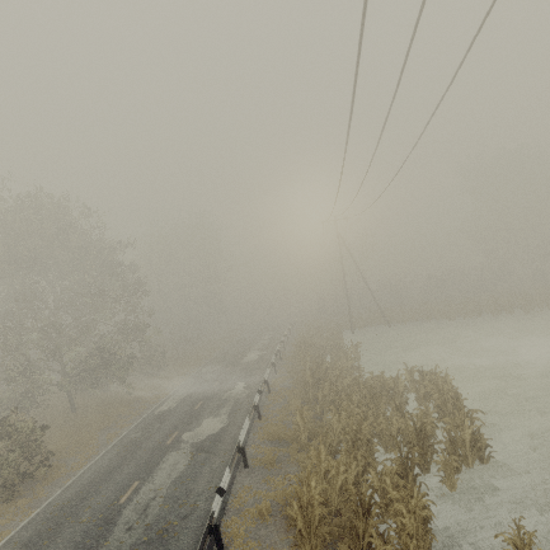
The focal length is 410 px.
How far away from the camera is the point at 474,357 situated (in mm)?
27404

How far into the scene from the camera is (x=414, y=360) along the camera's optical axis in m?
29.6

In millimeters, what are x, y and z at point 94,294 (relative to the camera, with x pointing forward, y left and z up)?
(27419, 12784, -1371)

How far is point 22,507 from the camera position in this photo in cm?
1495

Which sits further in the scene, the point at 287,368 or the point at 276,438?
the point at 287,368

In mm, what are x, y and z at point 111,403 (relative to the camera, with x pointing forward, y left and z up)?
(29644, 12547, -9769)

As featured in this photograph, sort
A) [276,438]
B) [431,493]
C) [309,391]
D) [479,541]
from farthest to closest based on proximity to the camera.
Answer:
1. [309,391]
2. [276,438]
3. [431,493]
4. [479,541]

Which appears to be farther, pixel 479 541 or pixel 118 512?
pixel 118 512

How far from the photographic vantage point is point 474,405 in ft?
63.0

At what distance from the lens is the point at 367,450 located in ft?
45.0

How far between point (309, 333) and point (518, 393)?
22.5 metres

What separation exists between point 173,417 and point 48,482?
23.7 ft

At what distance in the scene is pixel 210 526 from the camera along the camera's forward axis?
34.0 ft

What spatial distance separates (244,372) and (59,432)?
537 inches

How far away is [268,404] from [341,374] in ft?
14.5

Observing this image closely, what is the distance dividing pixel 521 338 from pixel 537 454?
58.4ft

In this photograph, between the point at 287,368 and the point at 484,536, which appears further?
the point at 287,368

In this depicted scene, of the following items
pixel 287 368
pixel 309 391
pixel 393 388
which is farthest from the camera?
pixel 287 368

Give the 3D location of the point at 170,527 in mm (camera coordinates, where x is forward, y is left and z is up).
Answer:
(11715, 3136, -7501)

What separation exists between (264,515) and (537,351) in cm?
2139
